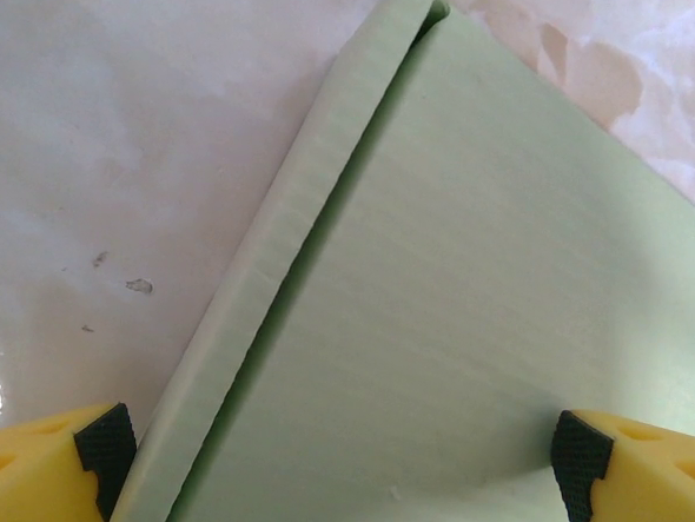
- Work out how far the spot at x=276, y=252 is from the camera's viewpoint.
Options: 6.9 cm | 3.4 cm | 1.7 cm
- 6.9 cm
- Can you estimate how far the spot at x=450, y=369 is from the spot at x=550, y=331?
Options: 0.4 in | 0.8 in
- 0.8 in
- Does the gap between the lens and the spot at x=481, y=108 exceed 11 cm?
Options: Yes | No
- No
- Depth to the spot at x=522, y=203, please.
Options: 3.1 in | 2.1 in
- 3.1 in
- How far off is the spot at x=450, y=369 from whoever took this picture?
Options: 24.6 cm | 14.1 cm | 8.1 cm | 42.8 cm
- 8.1 cm
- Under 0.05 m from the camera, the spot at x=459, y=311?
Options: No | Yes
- No
